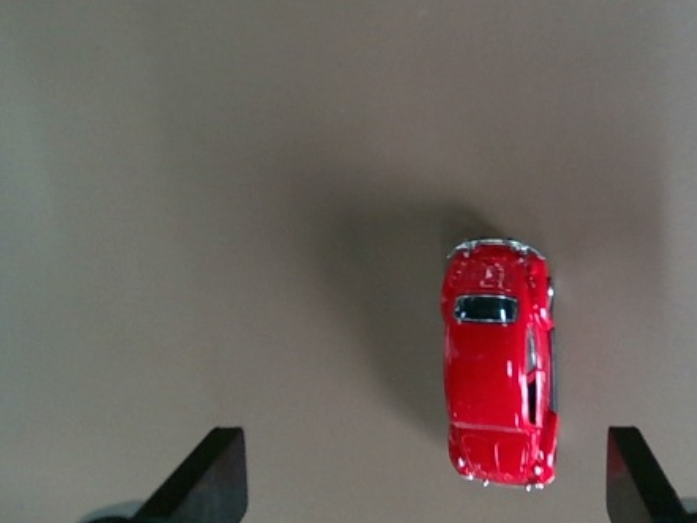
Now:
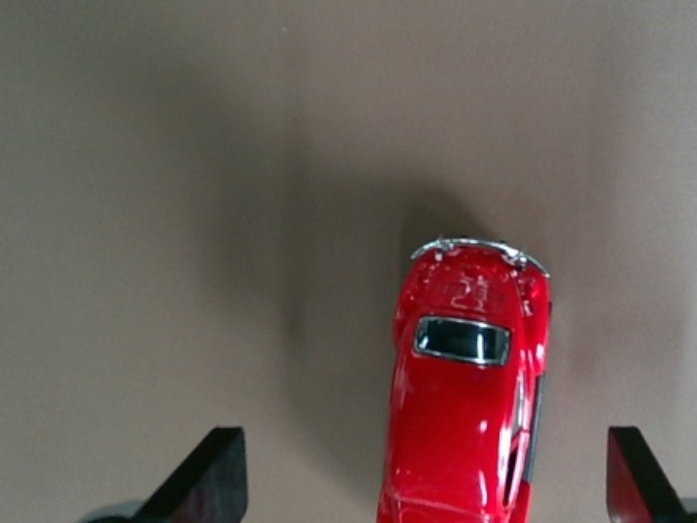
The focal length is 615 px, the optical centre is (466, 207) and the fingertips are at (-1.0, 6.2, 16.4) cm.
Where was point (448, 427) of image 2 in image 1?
[485, 371]
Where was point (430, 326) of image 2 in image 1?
[465, 302]
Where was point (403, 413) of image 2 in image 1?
[452, 365]
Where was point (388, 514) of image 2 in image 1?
[454, 440]
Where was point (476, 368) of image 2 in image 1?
[500, 327]
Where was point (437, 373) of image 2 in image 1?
[473, 334]
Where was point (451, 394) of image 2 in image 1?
[484, 347]
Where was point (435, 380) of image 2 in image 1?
[472, 339]
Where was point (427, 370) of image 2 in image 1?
[465, 333]
